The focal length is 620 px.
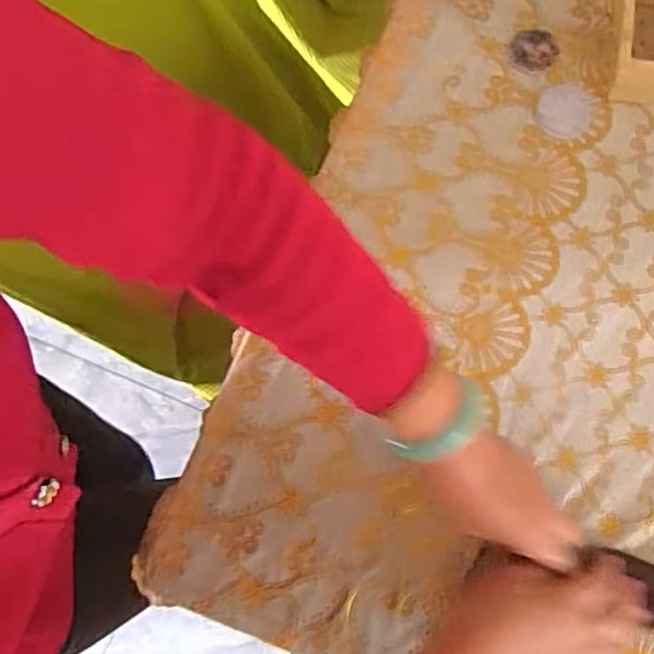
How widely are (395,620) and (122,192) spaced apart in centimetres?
35.2

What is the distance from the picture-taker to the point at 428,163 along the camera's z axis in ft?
1.767

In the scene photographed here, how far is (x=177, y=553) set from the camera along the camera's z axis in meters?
0.493

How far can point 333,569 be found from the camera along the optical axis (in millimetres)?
471

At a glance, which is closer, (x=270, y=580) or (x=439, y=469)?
(x=439, y=469)

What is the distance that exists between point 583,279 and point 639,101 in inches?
6.77

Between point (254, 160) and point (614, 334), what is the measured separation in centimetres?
33.6

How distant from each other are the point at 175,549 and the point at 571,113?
48.7cm

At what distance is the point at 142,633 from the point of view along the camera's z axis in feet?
4.123

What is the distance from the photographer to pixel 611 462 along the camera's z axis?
0.442 metres

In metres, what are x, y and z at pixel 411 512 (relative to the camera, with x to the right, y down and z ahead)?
(0.067, 0.143, 0.463)

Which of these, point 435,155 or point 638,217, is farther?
point 435,155

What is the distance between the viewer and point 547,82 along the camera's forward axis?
0.538 m

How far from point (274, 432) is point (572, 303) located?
10.34 inches

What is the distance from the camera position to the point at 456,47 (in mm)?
564

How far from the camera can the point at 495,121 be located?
0.540 meters

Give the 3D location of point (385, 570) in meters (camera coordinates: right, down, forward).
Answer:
(0.047, 0.185, 0.460)

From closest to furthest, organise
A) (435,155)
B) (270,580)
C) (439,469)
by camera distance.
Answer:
(439,469), (270,580), (435,155)

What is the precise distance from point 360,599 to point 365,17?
2.705 ft

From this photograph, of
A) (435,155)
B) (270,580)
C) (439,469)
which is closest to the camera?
(439,469)

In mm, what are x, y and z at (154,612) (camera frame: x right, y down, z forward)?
(-327, 567, 1282)

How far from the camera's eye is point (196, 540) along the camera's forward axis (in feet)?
1.615
